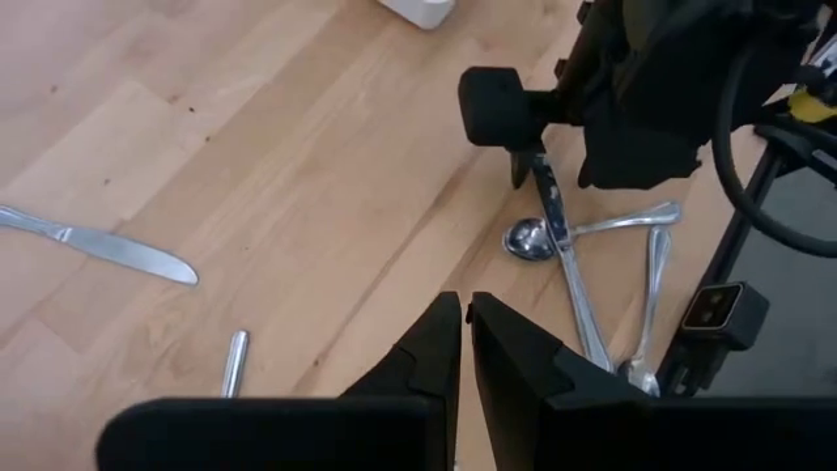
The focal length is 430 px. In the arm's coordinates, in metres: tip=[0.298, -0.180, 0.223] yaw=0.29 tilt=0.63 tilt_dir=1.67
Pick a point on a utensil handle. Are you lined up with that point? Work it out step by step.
Utensil handle: pixel (573, 275)
Going straight down, the gripper lands at: (395, 341)
Error right in the image ≈ 0.148 m
Error up in the image ≈ 0.054 m
Image right, in the arm's axes = (cos(yaw), sin(yaw)) = (cos(0.29), sin(0.29)) = (0.958, 0.286)
Image up, in the arm's axes = (-sin(yaw), cos(yaw)) = (-0.286, 0.958)
Move = error right · image right + error up · image up = 0.148 · (0.958, 0.286) + 0.054 · (-0.286, 0.958) = (0.126, 0.094) m
Goal = tip + move = (0.298, -0.180) + (0.126, 0.094) = (0.424, -0.086) m
Length of the move = √(0.126² + 0.094²) = 0.157 m
Lined up (within 0.02 m)? 0.157 ≥ 0.02, so no
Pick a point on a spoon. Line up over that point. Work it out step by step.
Spoon: pixel (634, 370)
Going straight down, the gripper lands at: (395, 341)
Error right in the image ≈ 0.190 m
Error up in the image ≈ -0.023 m
Image right, in the arm's axes = (cos(yaw), sin(yaw)) = (cos(0.29), sin(0.29)) = (0.958, 0.286)
Image up, in the arm's axes = (-sin(yaw), cos(yaw)) = (-0.286, 0.958)
Move = error right · image right + error up · image up = 0.190 · (0.958, 0.286) + (-0.023) · (-0.286, 0.958) = (0.189, 0.032) m
Goal = tip + move = (0.298, -0.180) + (0.189, 0.032) = (0.487, -0.148) m
Length of the move = √(0.189² + 0.032²) = 0.192 m
Lined up to begin with (within 0.02 m)? 0.192 ≥ 0.02, so no
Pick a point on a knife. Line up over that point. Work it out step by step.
Knife: pixel (100, 244)
Going straight down, the gripper lands at: (395, 341)
Error right in the image ≈ -0.233 m
Error up in the image ≈ 0.074 m
Image right, in the arm's axes = (cos(yaw), sin(yaw)) = (cos(0.29), sin(0.29)) = (0.958, 0.286)
Image up, in the arm's axes = (-sin(yaw), cos(yaw)) = (-0.286, 0.958)
Move = error right · image right + error up · image up = -0.233 · (0.958, 0.286) + 0.074 · (-0.286, 0.958) = (-0.244, 0.004) m
Goal = tip + move = (0.298, -0.180) + (-0.244, 0.004) = (0.054, -0.176) m
Length of the move = √((-0.244)² + 0.004²) = 0.244 m
Lined up to begin with (within 0.02 m)? 0.244 ≥ 0.02, so no
